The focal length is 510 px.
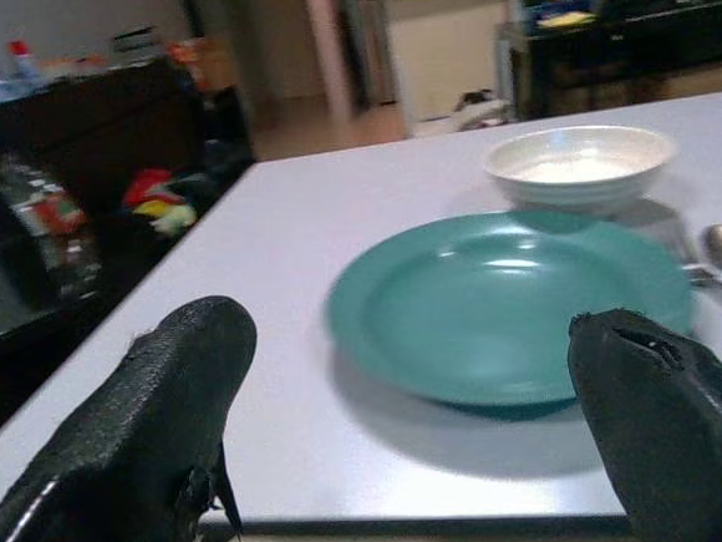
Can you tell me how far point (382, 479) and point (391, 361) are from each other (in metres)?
0.076

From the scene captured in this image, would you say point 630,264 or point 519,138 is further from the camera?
point 519,138

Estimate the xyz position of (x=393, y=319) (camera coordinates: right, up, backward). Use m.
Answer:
(0.023, -0.035, -0.362)

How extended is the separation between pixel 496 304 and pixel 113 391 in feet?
1.066

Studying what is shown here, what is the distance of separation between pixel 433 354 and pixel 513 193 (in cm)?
16.7

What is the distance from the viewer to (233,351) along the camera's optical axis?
0.091m

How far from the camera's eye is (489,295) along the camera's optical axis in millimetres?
373

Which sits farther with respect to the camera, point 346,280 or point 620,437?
point 346,280

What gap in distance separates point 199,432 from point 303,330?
32.1cm

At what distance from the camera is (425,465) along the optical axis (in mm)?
269

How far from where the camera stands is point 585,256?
1.198 ft

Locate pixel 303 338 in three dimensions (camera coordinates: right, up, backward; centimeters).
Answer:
(-4.4, -5.1, -38.6)

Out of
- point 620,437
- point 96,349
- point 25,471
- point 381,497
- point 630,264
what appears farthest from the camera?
point 96,349

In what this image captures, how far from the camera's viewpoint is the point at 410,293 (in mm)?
383

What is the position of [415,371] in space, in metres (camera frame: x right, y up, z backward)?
(0.033, -0.063, -0.314)

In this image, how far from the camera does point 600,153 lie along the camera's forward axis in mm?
468

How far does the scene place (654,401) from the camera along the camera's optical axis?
7.1 cm

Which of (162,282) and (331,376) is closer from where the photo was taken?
(331,376)

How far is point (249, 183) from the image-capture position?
30.15 inches

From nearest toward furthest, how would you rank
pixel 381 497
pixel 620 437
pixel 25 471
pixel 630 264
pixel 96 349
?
1. pixel 25 471
2. pixel 620 437
3. pixel 381 497
4. pixel 630 264
5. pixel 96 349

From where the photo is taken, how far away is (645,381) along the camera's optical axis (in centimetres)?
7.3

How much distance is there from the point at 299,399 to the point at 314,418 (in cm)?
2.1

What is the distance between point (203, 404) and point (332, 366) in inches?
10.89
